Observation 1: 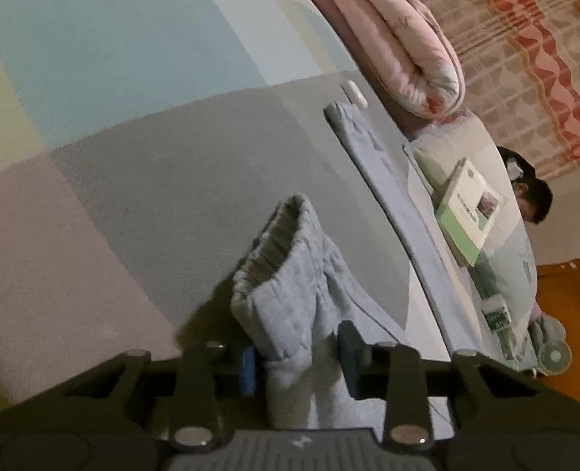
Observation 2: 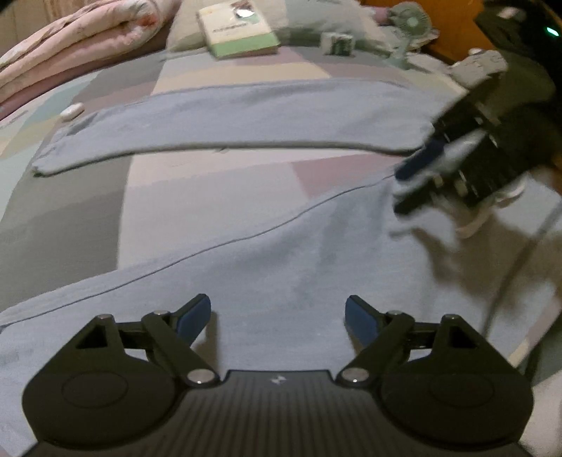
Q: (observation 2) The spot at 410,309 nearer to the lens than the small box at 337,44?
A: yes
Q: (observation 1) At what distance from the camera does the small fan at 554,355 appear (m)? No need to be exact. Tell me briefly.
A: The small fan at 554,355 lies at roughly 0.78m from the camera.
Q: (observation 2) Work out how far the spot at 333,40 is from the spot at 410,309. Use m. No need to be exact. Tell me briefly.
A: A string stretched from the spot at 333,40 to the spot at 410,309 would measure 0.67m.
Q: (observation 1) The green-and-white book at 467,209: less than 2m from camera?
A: yes
